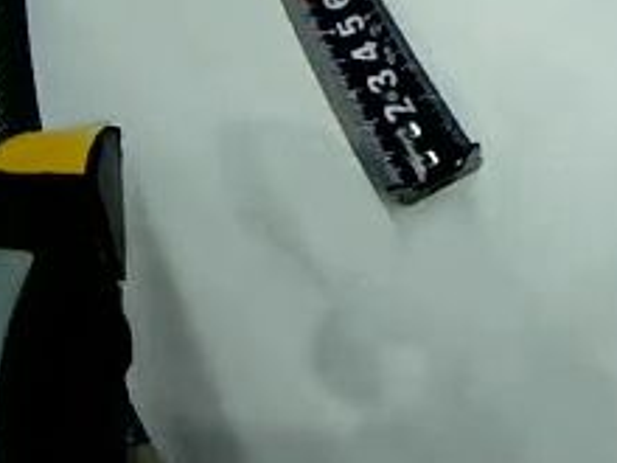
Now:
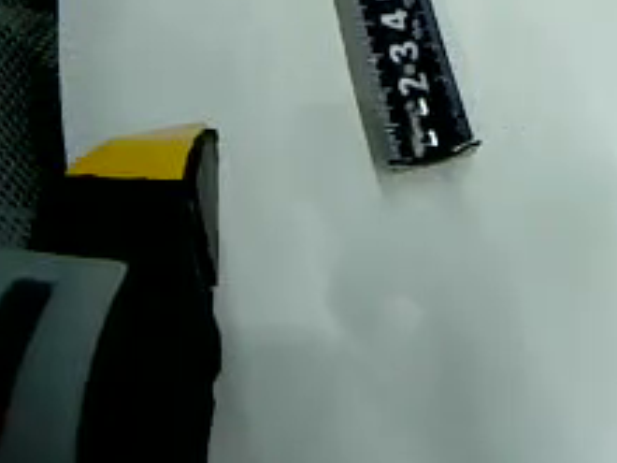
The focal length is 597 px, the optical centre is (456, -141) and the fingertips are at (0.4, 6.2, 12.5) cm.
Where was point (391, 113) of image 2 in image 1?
[383, 142]
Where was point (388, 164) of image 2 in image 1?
[391, 191]
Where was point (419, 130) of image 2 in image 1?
[416, 153]
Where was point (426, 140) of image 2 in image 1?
[426, 161]
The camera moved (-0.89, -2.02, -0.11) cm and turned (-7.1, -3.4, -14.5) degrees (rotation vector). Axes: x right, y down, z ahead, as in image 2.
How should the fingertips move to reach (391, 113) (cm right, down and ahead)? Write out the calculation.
In image 1: (383, 142)
Lens distortion: significant, but it mostly cancels in the depth
Corrected for the turn = (383, 142) rotated by (7.1, 3.4, 14.5) degrees = (365, 34)
Shift in y = 34 - 113 = -79 px
Pixels from centre = 34 - (-141) = 175 px
Depth = (focal length * move down - pixels from centre * move ahead) / shift = (597 * (-2.02) - 175 * (-0.11)) / (-79) = (-1205.94 - (-19.25)) / (-79) = -1186.69 / (-79) = 15.0 cm
Right of the camera ~ -1.8 cm
Down from the camera ~ 6.9 cm
From the fingertips = (right, down, depth) - fingertips = (-1.8, 6.9, 15.0) - (0.4, 6.2, 12.5) = (-2.2, 0.7, 2.5) cm
If I closed now, would that point be between the fingertips? no
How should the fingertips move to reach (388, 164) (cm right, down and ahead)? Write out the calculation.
In image 1: (391, 191)
Lens distortion: significant, but it mostly cancels in the depth
Corrected for the turn = (391, 191) rotated by (7.1, 3.4, 14.5) degrees = (362, 78)
Shift in y = 78 - 164 = -86 px
Pixels from centre = 78 - (-141) = 219 px
Depth = (focal length * move down - pixels from centre * move ahead) / shift = (597 * (-2.02) - 219 * (-0.11)) / (-86) = (-1205.94 - (-24.09)) / (-86) = -1181.85 / (-86) = 13.7 cm
Right of the camera ~ -1.8 cm
Down from the camera ~ 7.7 cm
From the fingertips = (right, down, depth) - fingertips = (-1.8, 7.7, 13.7) - (0.4, 6.2, 12.5) = (-2.2, 1.5, 1.2) cm
If I closed now, would that point be between the fingertips? maybe
